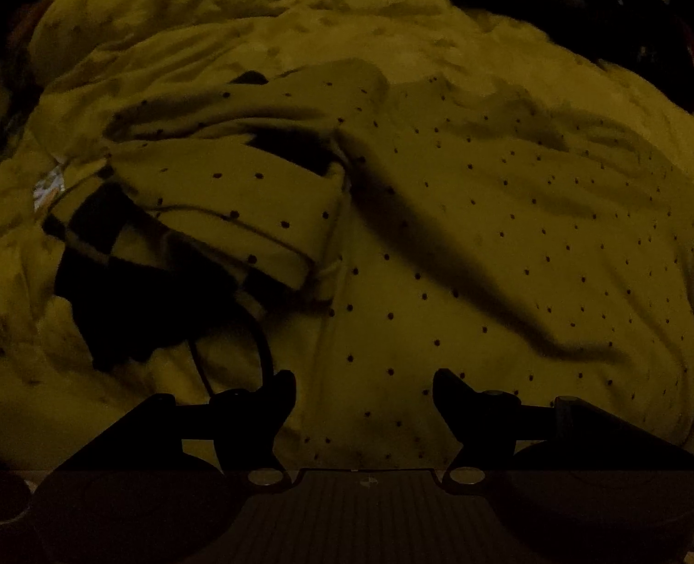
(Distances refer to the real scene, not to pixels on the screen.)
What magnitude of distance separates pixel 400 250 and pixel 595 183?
0.217 m

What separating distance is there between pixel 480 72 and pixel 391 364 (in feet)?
1.093

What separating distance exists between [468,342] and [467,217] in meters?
0.094

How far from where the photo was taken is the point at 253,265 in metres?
0.159

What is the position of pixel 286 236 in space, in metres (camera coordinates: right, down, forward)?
(-0.029, -0.022, 0.162)

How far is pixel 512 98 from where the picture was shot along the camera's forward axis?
29.8 centimetres

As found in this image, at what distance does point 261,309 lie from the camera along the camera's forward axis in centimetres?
17.5

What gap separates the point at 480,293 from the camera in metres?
0.216

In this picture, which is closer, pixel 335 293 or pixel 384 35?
pixel 335 293

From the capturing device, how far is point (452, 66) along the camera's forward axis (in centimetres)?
31.8

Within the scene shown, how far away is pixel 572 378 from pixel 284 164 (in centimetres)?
24.8

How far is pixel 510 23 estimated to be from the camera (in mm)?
364

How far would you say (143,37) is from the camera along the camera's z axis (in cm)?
34.0

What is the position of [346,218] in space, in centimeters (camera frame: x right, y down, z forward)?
(-0.1, -3.7, 19.5)

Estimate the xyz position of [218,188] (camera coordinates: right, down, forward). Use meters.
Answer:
(-0.063, -0.046, 0.155)

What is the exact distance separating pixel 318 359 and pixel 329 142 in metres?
0.137

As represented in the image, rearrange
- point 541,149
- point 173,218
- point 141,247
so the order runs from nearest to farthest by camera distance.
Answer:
1. point 173,218
2. point 141,247
3. point 541,149

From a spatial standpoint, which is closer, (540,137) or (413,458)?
(413,458)

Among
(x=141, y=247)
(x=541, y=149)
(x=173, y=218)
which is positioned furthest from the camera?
(x=541, y=149)

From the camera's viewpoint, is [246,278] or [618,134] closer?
[246,278]

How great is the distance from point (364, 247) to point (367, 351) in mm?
68

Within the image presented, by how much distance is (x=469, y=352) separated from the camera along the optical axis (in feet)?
0.711

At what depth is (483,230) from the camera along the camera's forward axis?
242mm
